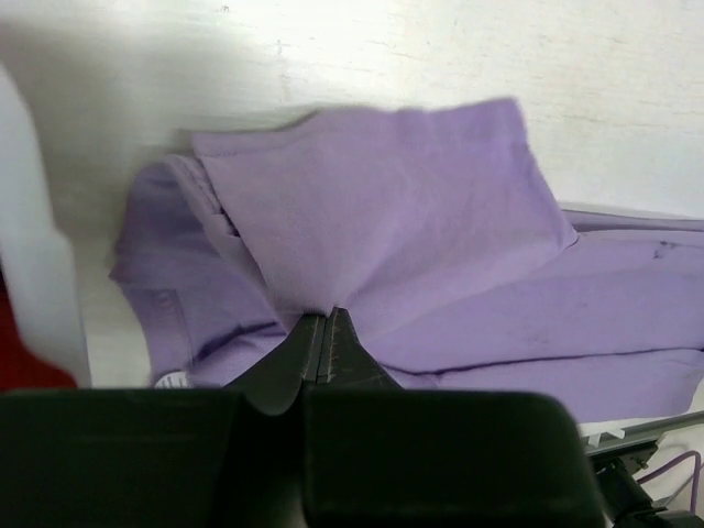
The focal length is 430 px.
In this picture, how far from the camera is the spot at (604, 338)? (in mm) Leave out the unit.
431
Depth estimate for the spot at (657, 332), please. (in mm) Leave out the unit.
458
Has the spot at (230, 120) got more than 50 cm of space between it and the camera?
No
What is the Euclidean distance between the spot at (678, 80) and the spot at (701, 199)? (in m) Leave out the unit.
0.127
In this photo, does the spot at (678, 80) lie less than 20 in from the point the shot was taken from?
Yes
